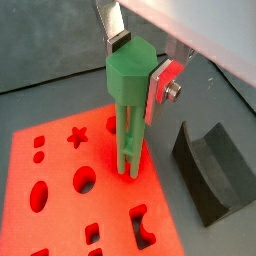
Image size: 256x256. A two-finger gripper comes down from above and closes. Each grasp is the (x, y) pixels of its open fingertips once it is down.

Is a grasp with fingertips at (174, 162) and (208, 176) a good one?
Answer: Yes

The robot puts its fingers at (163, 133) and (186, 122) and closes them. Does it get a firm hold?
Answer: No

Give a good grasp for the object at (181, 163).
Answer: [[175, 173], [212, 181]]

